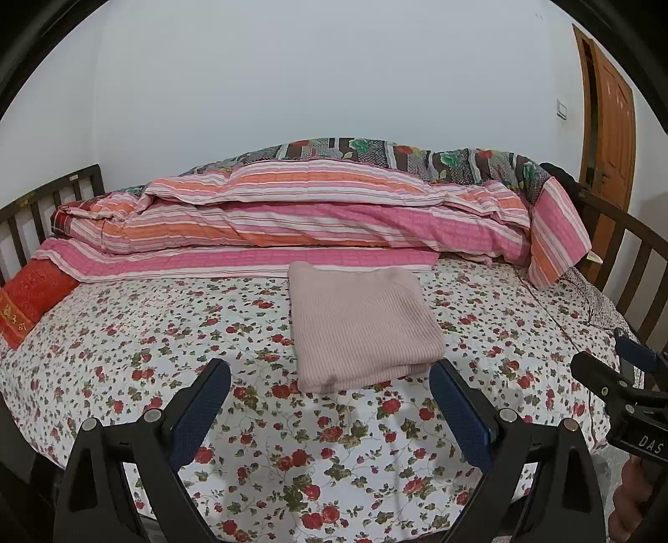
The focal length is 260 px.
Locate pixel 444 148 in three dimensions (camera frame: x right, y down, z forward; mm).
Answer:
(399, -498, 733)

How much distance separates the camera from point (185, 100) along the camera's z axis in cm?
65.5

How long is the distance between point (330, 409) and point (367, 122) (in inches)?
32.34

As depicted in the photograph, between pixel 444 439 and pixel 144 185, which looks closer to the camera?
pixel 444 439

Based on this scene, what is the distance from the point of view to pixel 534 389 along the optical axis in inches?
10.61

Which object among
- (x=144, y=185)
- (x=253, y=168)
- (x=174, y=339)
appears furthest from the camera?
(x=144, y=185)

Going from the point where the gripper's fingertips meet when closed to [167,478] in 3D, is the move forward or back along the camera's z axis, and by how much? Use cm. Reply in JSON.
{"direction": "back", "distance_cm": 8.9}

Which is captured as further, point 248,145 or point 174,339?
point 248,145

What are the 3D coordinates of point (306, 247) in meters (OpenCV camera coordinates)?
(-0.057, -0.104, 0.622)

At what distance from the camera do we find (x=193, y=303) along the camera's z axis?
0.451 m

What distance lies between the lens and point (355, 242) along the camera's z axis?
2.009ft

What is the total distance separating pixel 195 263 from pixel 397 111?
77.5cm

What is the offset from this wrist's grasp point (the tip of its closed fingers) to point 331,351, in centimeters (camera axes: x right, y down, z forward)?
(0.2, 4.1, 17.9)

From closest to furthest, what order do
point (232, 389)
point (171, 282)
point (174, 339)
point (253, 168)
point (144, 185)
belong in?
1. point (232, 389)
2. point (174, 339)
3. point (171, 282)
4. point (253, 168)
5. point (144, 185)

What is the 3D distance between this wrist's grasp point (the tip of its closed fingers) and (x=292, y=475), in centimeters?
18.3

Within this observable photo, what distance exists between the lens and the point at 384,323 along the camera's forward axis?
353 mm

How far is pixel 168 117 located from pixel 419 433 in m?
1.201

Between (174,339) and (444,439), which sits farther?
(174,339)

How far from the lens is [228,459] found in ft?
0.728

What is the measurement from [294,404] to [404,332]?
17.3 cm

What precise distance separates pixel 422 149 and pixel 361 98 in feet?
0.869

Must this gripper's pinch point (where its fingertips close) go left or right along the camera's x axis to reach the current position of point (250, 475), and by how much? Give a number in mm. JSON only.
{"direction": "left", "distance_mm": 83}

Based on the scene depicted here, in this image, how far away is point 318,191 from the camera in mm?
550

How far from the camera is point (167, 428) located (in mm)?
62

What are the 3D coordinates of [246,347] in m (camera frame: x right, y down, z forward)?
(-0.124, 0.085, 0.362)

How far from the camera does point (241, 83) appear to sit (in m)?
0.637

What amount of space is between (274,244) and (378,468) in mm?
527
